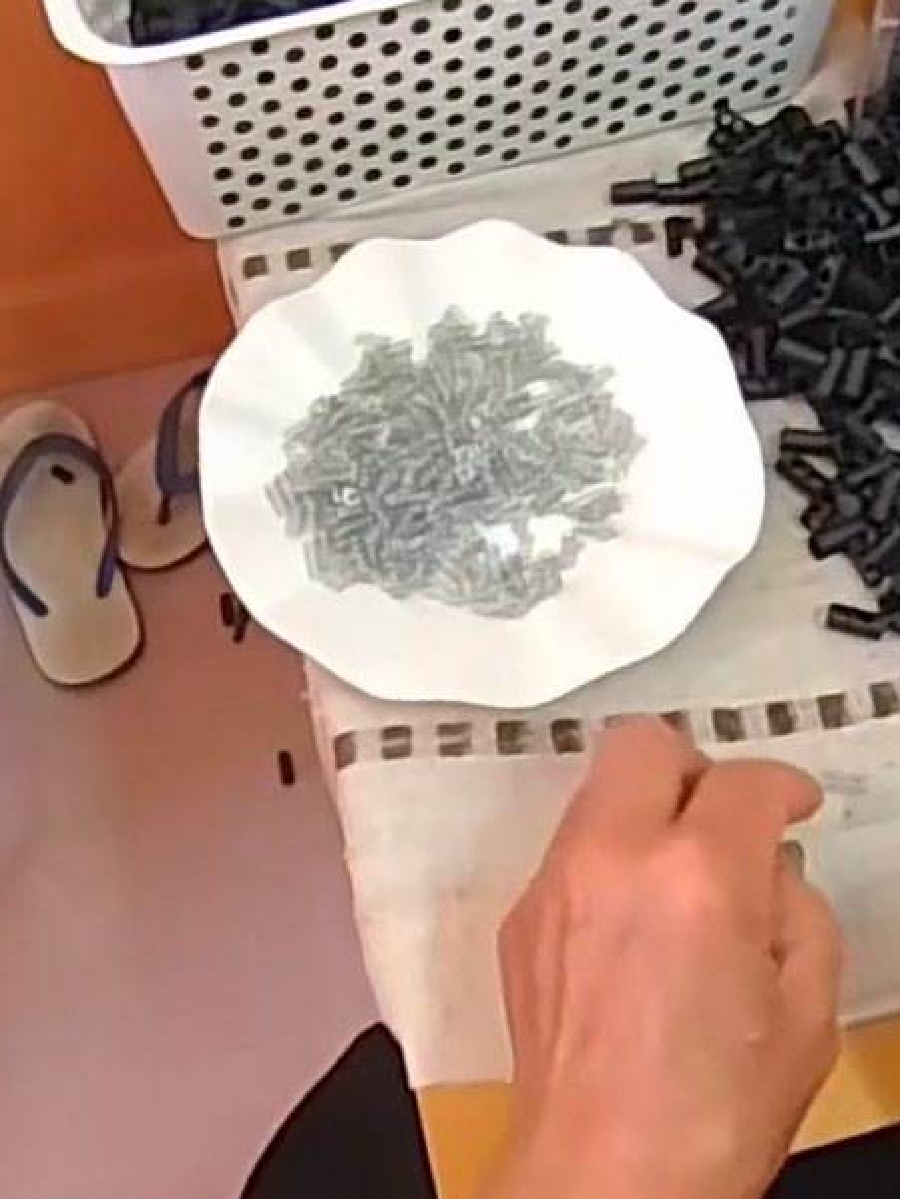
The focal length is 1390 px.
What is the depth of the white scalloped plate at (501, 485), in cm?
48.5
